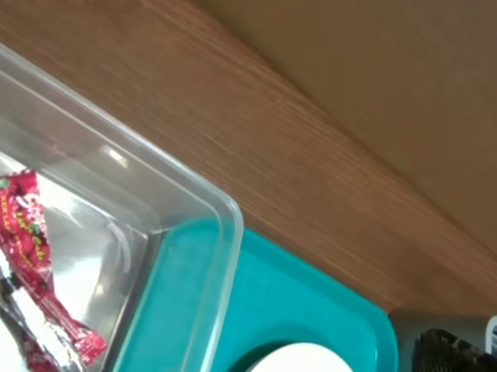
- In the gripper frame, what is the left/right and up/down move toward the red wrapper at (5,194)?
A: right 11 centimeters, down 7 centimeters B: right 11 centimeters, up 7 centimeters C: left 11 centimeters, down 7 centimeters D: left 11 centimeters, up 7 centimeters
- C
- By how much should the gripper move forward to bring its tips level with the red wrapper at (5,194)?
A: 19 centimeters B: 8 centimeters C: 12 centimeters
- A
